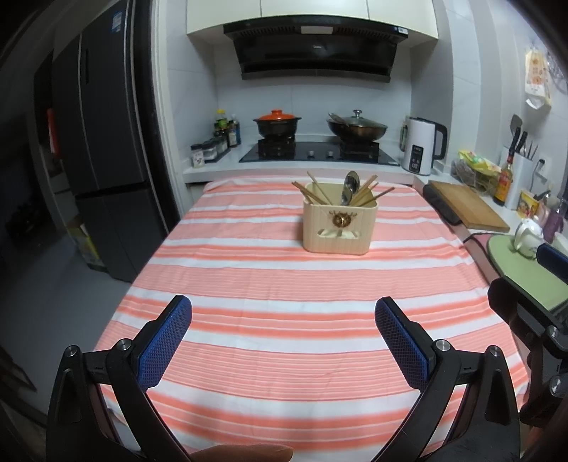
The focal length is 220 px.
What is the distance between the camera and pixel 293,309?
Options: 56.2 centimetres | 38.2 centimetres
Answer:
38.2 centimetres
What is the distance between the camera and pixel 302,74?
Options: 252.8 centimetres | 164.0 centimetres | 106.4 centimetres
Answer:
106.4 centimetres
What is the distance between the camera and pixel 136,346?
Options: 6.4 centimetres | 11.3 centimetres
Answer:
6.4 centimetres
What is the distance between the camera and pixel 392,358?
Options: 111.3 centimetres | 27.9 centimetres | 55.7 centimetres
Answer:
27.9 centimetres
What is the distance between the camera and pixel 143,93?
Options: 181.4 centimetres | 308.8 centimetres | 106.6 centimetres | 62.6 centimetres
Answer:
62.6 centimetres
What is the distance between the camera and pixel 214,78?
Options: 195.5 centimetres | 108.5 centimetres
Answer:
108.5 centimetres
